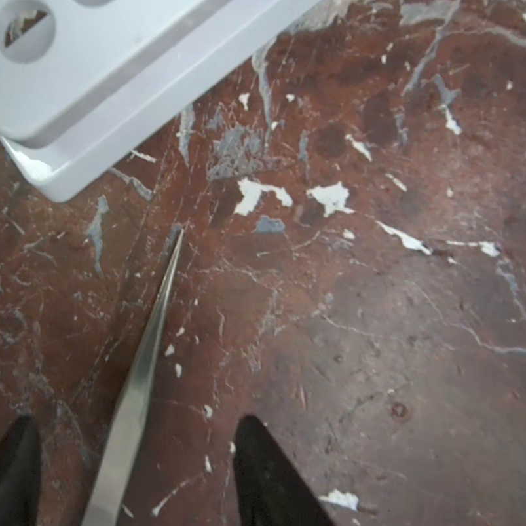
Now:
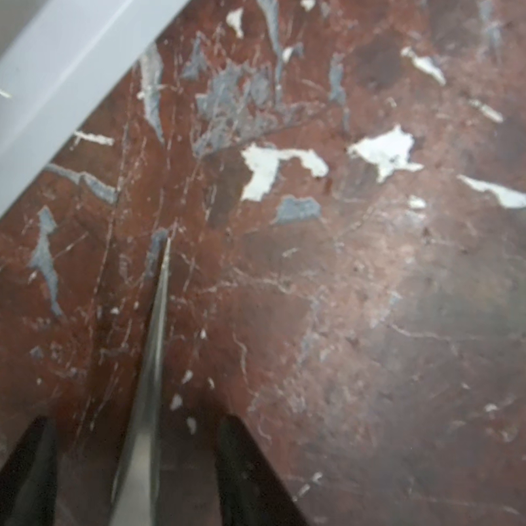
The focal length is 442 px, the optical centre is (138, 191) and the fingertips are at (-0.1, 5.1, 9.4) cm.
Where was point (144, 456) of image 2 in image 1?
[142, 391]
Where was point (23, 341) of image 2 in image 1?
[70, 286]
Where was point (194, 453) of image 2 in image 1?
[177, 392]
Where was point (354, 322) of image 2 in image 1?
[299, 311]
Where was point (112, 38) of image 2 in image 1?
[166, 97]
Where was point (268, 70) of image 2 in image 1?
[261, 133]
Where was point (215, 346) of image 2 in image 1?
[203, 313]
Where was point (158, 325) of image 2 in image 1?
[165, 290]
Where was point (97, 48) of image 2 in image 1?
[155, 100]
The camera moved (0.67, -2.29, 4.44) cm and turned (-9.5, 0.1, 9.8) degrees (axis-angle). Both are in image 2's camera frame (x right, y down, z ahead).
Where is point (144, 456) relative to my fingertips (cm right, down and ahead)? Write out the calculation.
In image 1: (142, 391)
Lens distortion: small
Corrected for the turn = (142, 391) rotated by (9.5, -0.1, -9.8) degrees = (167, 305)
Disparity in y = 305 − 456 = -151 px
Pixels from centre = 305 − 191 = 114 px
Depth = (focal length × move down − pixels from centre × move ahead) / disparity = (442 × (-2.29) − 114 × 4.44) / (-151) = (-1012.18 − 506.16) / (-151) = -1518.34 / (-151) = 10.1 cm
Right of the camera ≈ 0.1 cm
Down from the camera ≈ 5.7 cm
From the fingertips = (right, down, depth) − fingertips = (0.1, 5.7, 10.1) − (-0.1, 5.1, 9.4) = (0.2, 0.6, 0.7) cm
Would the fingertips close on that exact spot? yes
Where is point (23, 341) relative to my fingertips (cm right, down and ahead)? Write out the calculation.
In image 1: (70, 286)
Lens distortion: small
Corrected for the turn = (70, 286) rotated by (9.5, -0.1, -9.8) degrees = (81, 222)
Disparity in y = 222 − 341 = -119 px
Pixels from centre = 222 − 191 = 31 px
Depth = (focal length × move down − pixels from centre × move ahead) / disparity = (442 × (-2.29) − 31 × 4.44) / (-119) = (-1012.18 − 137.64) / (-119) = -1149.82 / (-119) = 9.7 cm
Right of the camera ≈ -2.5 cm
Down from the camera ≈ 3.1 cm
From the fingertips = (right, down, depth) − fingertips = (-2.5, 3.1, 9.7) − (-0.1, 5.1, 9.4) = (-2.4, -2.0, 0.3) cm
Would the fingertips close on that exact spot? maybe
